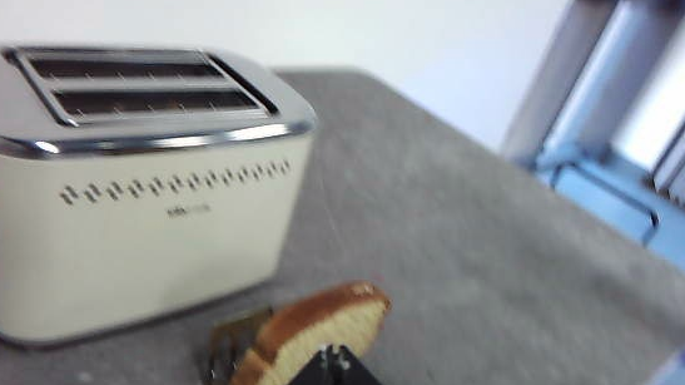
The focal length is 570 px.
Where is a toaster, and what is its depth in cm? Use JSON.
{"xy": [125, 181], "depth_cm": 36.0}
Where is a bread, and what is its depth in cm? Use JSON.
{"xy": [345, 315], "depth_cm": 33.7}
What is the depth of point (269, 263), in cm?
52.3
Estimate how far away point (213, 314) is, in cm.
50.6
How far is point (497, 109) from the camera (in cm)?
181.1
